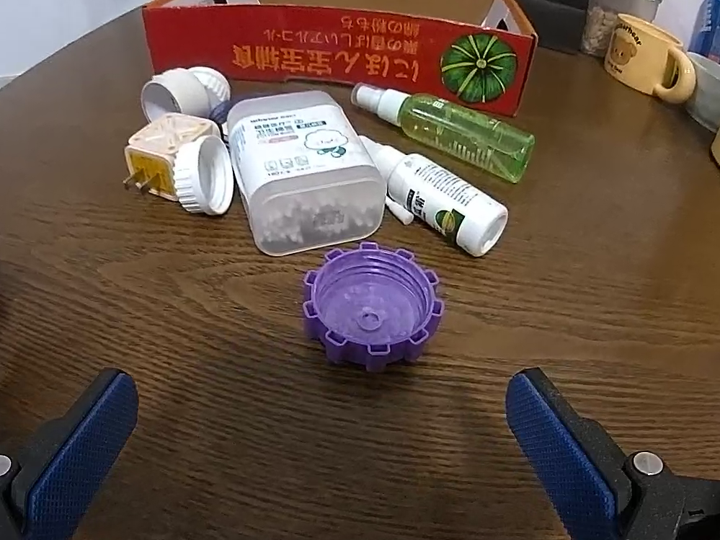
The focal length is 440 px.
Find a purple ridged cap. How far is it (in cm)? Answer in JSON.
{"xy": [375, 310], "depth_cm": 17.5}
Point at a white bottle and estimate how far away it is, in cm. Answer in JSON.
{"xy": [419, 186], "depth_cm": 21.2}
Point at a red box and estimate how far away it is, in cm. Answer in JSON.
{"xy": [411, 33], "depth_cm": 29.6}
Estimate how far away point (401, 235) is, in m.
0.22
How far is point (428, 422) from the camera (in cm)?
15.0
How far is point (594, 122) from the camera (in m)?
0.33
